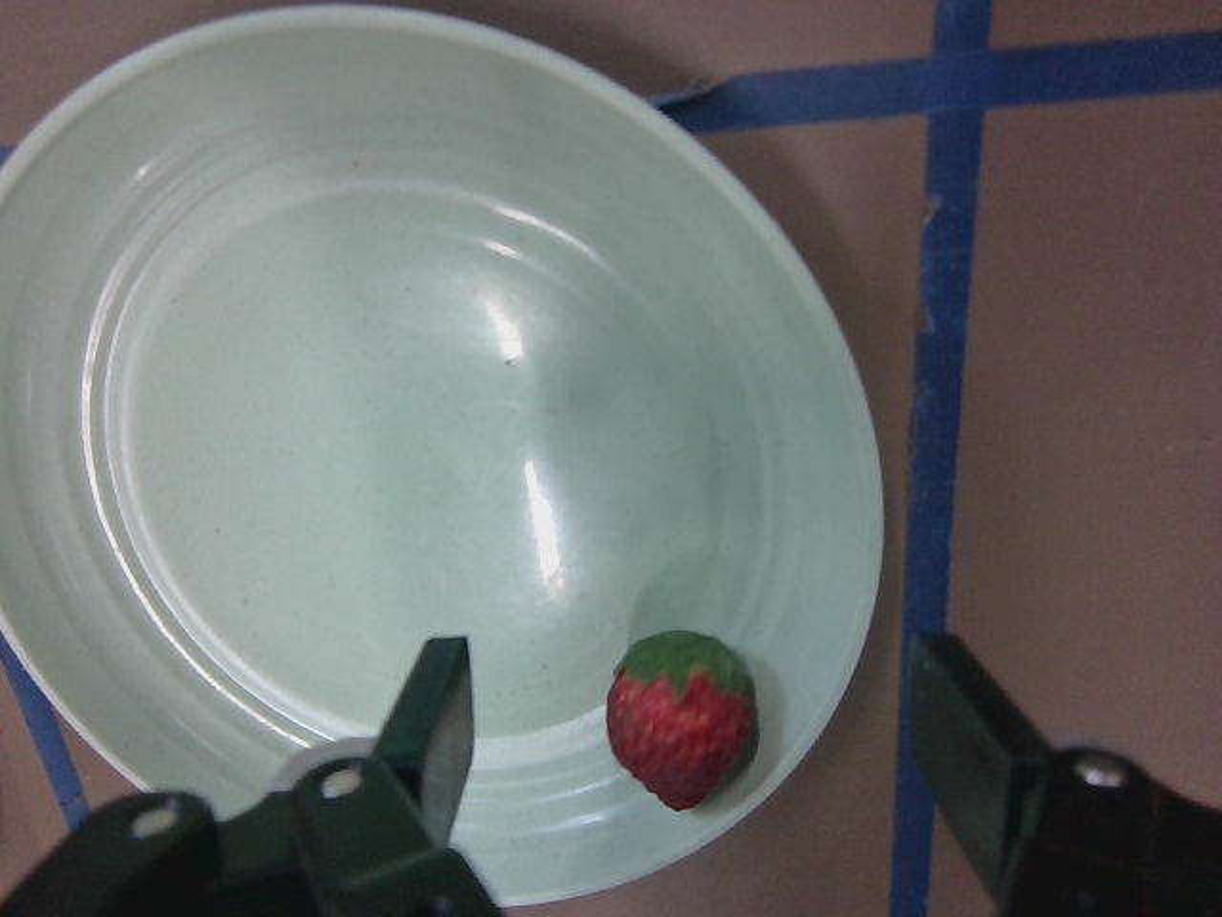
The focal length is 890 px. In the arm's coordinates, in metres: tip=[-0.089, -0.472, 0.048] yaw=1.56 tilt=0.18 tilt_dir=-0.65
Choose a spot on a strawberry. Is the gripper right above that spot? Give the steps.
Strawberry: pixel (680, 698)
Where the gripper would land: (701, 566)
Offset right in the image ≈ -0.004 m
Offset up in the image ≈ -0.022 m
Image right, in the arm's axes = (cos(yaw), sin(yaw)) = (cos(1.56), sin(1.56)) = (0.011, 1.000)
Image up, in the arm's axes = (-sin(yaw), cos(yaw)) = (-1.000, 0.011)
Move = offset right × image right + offset up × image up = -0.004 × (0.011, 1.000) + (-0.022) × (-1.000, 0.011) = (0.022, -0.004) m
New position = tip + move = (-0.089, -0.472) + (0.022, -0.004) = (-0.067, -0.476) m
Distance to move = √(0.022² + (-0.004)²) = 0.022 m
Lined up (within 0.02 m)? 0.022 ≥ 0.02, so no
